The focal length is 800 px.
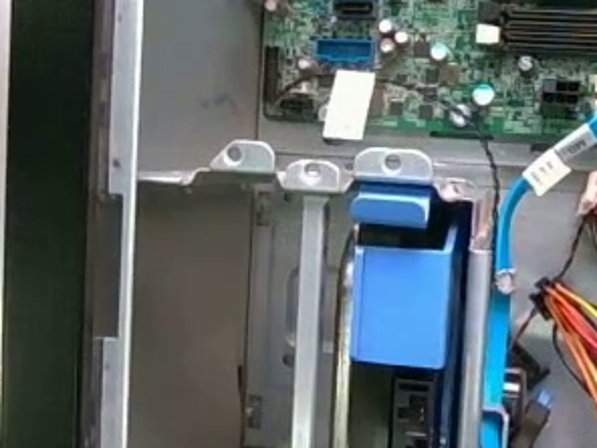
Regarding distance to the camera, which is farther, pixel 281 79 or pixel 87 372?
pixel 281 79

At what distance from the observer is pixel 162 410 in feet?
0.847

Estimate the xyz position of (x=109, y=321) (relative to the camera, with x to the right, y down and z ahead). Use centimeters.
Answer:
(-4.2, 2.2, 18.7)

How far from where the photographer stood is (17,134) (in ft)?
0.590

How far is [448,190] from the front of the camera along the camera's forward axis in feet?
0.579

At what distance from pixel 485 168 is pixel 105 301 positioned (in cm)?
17.9

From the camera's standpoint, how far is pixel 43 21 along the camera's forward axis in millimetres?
177

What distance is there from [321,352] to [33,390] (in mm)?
64

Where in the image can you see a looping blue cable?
[499, 346]

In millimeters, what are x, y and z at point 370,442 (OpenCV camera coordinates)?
(17, 51, 185)

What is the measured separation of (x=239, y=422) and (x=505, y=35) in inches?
7.39

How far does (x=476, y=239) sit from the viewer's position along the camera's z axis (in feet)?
0.607

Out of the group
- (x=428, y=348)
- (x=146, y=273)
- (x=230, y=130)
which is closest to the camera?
(x=428, y=348)

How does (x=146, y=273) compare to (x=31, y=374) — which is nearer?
(x=31, y=374)

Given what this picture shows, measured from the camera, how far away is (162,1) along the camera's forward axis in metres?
0.248

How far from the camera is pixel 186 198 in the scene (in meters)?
0.270

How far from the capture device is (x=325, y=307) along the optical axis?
19.0 centimetres

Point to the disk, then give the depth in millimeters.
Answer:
(406, 301), 176 millimeters

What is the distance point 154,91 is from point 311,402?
0.360 ft
